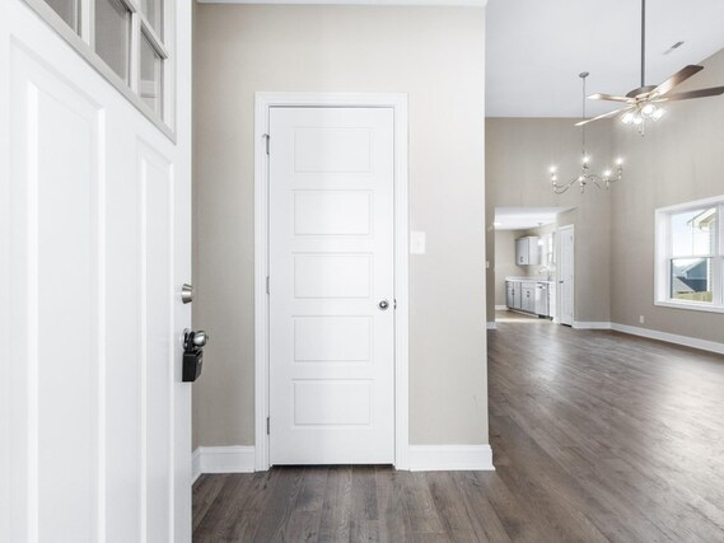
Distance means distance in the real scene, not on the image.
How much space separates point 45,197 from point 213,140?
6.03ft

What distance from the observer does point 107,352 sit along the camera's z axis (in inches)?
26.4

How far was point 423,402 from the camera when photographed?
215 cm

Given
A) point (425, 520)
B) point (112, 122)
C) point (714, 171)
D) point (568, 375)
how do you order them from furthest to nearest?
point (714, 171) > point (568, 375) > point (425, 520) > point (112, 122)

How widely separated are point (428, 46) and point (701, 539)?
8.73 ft

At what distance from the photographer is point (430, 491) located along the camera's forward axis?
192 cm

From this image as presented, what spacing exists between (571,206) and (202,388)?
281 inches

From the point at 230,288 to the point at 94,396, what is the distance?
158 centimetres

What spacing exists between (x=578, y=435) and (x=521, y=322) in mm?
6401

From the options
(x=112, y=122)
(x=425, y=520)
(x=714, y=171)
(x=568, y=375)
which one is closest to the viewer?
(x=112, y=122)

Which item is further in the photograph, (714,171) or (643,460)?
(714,171)

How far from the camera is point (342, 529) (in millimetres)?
1649

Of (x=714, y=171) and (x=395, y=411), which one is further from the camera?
(x=714, y=171)

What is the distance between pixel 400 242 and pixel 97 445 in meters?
1.73

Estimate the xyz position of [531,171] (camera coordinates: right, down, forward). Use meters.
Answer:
(3.15, -1.87, 7.01)

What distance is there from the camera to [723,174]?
187 inches

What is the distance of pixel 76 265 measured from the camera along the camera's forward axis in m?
0.59

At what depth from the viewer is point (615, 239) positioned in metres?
6.92

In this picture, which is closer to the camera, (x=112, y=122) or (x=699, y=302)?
(x=112, y=122)

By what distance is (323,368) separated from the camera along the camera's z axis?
2194 millimetres

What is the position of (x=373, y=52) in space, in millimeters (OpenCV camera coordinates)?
(67, -1255, 2177)

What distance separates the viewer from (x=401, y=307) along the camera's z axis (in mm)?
2169

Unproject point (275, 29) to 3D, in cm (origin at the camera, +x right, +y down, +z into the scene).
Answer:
(-50, -139, 219)
